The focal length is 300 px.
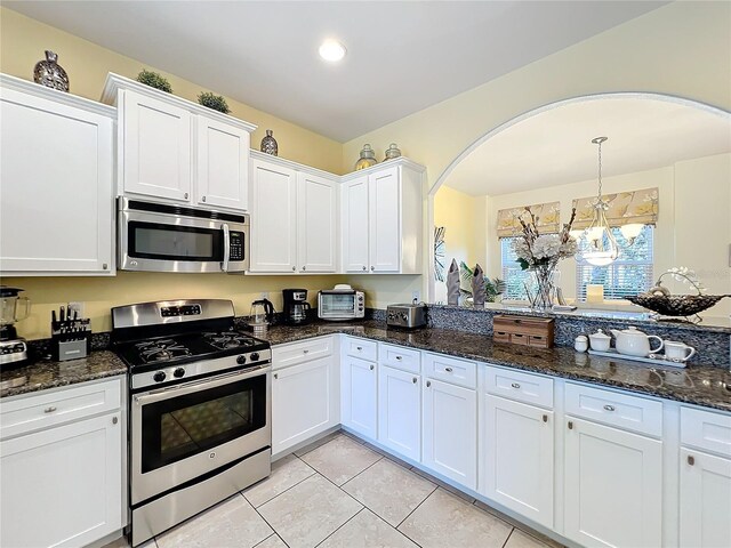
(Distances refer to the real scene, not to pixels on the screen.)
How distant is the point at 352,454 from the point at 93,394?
5.64 feet

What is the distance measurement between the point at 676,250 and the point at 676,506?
4.59 m

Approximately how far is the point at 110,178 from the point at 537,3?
2635mm

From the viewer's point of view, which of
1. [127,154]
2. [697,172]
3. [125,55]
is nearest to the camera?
[127,154]

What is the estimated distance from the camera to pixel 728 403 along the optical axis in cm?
112

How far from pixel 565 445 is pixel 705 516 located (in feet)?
1.55

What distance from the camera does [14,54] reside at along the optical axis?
176cm

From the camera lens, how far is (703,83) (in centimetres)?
162

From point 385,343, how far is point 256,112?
240 centimetres

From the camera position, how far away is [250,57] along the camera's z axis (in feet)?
6.99

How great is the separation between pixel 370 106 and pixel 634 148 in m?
3.52

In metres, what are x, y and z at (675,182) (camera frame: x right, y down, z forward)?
(4.45, -1.32, 4.35)

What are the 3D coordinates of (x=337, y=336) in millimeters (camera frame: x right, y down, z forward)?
(-241, 537, 2617)

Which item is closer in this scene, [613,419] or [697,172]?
[613,419]

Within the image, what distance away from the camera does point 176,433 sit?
1.69 m

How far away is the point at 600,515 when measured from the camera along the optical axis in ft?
4.64

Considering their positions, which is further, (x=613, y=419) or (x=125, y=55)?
(x=125, y=55)

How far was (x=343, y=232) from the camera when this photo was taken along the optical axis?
310 centimetres

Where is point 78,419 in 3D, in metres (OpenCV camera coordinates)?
(-1.36, 0.69, 1.44)

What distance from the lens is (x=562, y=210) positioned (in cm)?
541

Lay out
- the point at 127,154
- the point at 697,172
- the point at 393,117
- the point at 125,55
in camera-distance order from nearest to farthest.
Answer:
the point at 127,154, the point at 125,55, the point at 393,117, the point at 697,172

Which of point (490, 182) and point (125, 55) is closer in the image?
point (125, 55)

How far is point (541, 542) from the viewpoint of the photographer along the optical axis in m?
1.59
